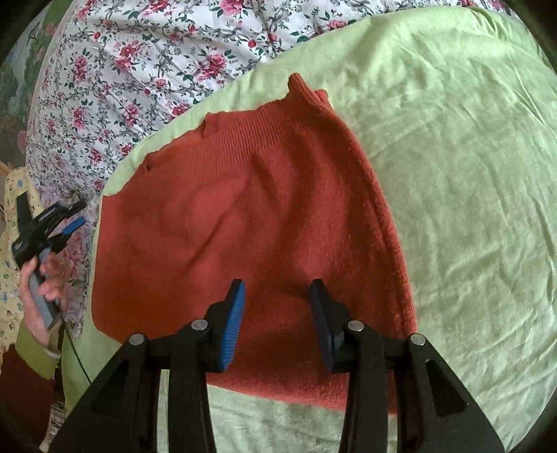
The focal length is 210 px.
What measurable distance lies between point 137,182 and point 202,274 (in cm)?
24.3

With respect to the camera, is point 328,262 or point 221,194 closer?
point 328,262

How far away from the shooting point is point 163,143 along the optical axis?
0.982 feet

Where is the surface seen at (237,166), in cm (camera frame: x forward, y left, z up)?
(21.4, 4.0, 6.9)

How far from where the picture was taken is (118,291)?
24.6cm

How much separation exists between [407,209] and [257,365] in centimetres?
14.4

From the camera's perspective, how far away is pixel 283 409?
123 mm

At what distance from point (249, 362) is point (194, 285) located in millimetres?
93

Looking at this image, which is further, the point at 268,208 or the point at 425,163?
the point at 268,208

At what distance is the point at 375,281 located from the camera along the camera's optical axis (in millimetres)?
111

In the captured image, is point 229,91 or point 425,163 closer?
point 425,163

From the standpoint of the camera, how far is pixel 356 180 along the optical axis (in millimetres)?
130

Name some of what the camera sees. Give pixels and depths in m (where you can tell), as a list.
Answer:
- light green cloth [452,175]: 0.107 m
- green sleeve [34,352]
- rust-orange knit garment [243,226]: 0.186 m

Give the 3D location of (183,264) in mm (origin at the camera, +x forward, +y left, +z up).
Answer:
(206, 95, -33)

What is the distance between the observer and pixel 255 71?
23.1 cm

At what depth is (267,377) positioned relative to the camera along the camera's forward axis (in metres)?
0.114

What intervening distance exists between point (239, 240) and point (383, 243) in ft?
0.381

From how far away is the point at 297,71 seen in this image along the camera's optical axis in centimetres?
20.3
